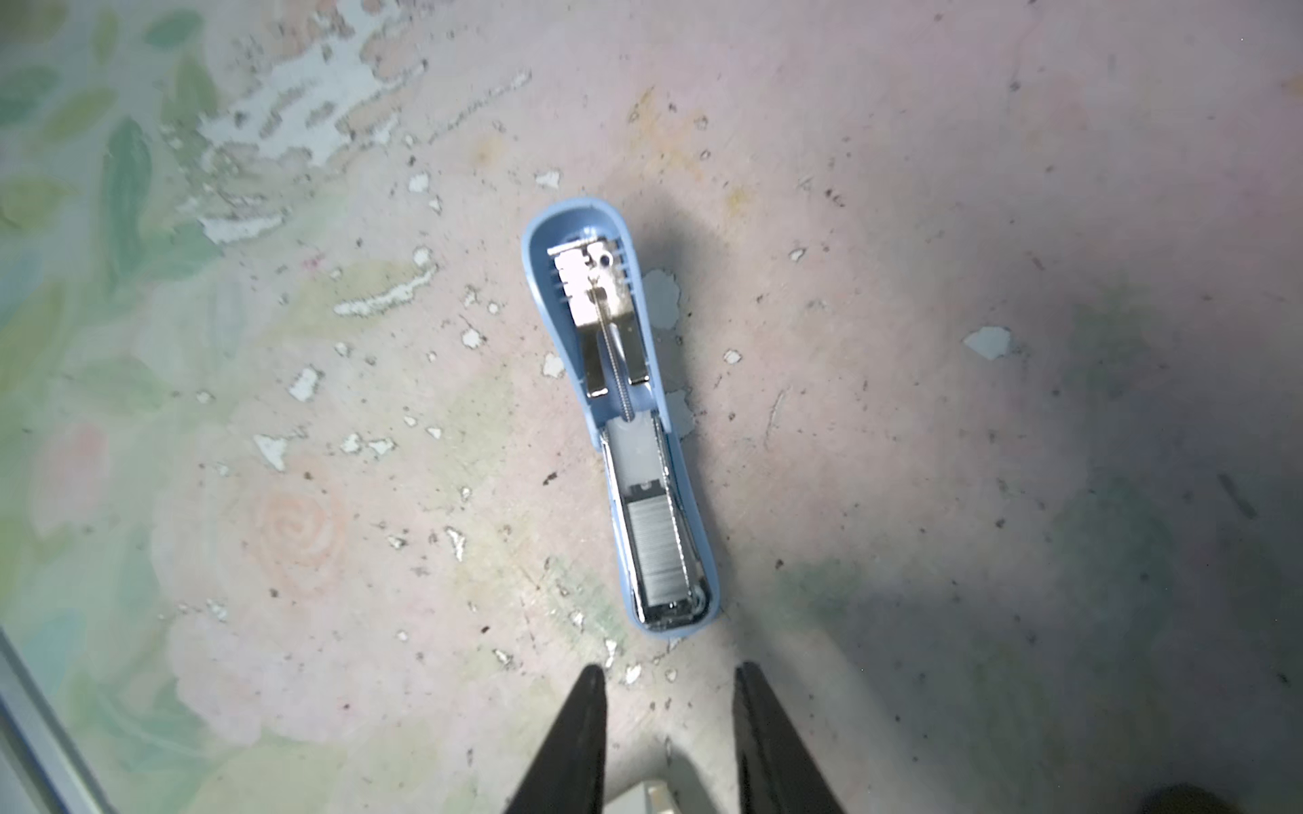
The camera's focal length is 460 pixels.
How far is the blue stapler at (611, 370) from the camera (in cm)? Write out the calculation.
Physical size ≈ 11.2 cm
Opposite edges: (563, 201), (686, 634)
Apparent size = sqrt((686 - 563)^2 + (634 - 201)^2) = 450 px
Depth = focal length * physical size / apparent size = 460 * 11.2 / 450 = 11.4 cm
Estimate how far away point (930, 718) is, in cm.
12.7
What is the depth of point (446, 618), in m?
0.15
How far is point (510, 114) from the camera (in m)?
0.16
